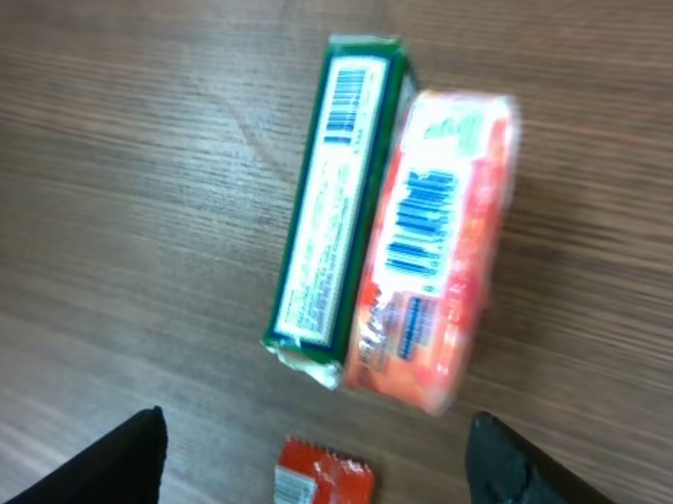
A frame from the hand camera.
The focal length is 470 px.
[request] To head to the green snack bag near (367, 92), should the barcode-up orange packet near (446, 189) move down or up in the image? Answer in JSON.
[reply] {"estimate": "up"}
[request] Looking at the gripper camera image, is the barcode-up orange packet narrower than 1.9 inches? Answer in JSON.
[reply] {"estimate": true}
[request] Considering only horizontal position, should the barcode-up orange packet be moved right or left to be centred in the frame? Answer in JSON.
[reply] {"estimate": "left"}
